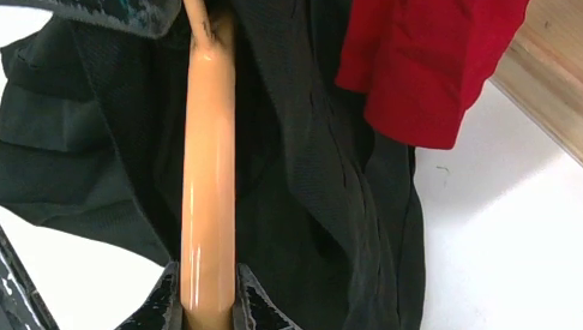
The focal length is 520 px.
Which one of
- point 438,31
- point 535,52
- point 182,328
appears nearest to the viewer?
point 182,328

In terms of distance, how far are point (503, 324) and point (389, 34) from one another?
21.7 centimetres

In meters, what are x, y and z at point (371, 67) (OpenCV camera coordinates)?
(0.048, -0.059, 0.339)

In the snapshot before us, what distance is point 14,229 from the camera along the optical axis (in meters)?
0.39

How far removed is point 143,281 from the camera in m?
0.37

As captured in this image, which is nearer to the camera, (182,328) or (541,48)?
(182,328)

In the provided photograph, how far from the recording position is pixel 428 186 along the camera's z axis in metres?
0.41

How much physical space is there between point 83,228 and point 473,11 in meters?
0.30

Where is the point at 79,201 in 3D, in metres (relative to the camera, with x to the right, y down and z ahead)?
(-0.166, 0.028, 0.387)

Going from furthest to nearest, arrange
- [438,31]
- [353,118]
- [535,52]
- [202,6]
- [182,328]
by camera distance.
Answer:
[535,52]
[353,118]
[438,31]
[202,6]
[182,328]

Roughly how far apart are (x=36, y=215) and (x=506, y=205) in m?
0.36

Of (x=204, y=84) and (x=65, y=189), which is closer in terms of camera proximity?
(x=204, y=84)

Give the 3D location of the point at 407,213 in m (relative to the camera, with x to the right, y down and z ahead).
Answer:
(0.080, 0.035, 0.380)

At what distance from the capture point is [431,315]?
372 mm

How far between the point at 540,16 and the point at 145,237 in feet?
1.23

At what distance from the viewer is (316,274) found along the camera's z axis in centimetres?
30.1

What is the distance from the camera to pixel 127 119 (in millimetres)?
153

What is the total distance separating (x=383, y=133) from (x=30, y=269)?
0.914 feet

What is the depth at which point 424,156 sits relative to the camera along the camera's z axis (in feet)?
1.39

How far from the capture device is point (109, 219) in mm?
385

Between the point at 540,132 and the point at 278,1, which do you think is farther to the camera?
the point at 540,132

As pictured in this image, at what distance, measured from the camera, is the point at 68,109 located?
38.2 centimetres

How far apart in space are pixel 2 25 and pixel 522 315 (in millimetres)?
501
